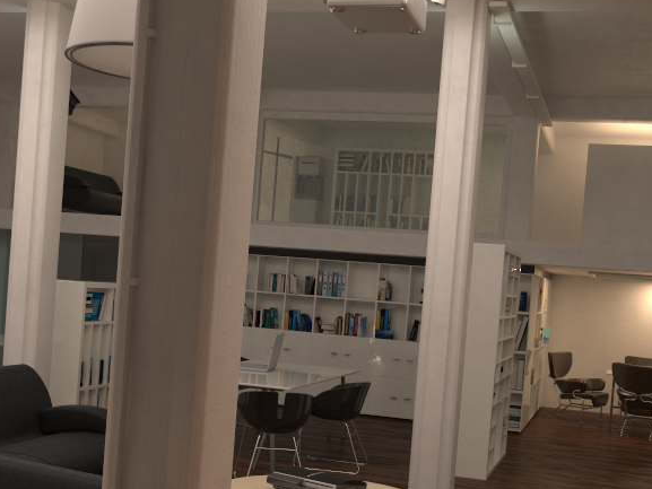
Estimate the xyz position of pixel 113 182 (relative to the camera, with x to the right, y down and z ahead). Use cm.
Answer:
(-464, -135, 2206)

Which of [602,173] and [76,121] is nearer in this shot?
[602,173]

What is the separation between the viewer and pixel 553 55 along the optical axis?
1339 centimetres

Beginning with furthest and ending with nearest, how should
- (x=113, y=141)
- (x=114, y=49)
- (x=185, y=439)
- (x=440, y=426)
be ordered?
(x=113, y=141) > (x=440, y=426) > (x=114, y=49) > (x=185, y=439)

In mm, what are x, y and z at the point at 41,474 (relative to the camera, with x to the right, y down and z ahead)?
(-1354, 1096, 4711)

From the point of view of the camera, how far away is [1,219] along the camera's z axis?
58.1 ft

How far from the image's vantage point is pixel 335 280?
16.4 metres

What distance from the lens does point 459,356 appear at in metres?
9.87

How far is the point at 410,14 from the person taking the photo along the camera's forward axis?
6981 millimetres

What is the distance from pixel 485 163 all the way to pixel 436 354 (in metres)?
7.17

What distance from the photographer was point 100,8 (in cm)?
710

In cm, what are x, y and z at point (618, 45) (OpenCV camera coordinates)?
(364, -246, 1262)

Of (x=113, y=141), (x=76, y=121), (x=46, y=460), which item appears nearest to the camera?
(x=46, y=460)

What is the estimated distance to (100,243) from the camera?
888 inches

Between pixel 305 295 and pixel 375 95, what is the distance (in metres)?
3.53

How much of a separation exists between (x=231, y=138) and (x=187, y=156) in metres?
0.19

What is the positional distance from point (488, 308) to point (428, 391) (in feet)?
6.37

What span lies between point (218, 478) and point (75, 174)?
17313 mm

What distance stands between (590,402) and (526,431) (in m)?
4.17

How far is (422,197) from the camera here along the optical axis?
54.7 feet

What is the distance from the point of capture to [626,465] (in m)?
13.1

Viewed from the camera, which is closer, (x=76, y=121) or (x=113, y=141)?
(x=76, y=121)

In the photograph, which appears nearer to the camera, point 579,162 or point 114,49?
point 114,49
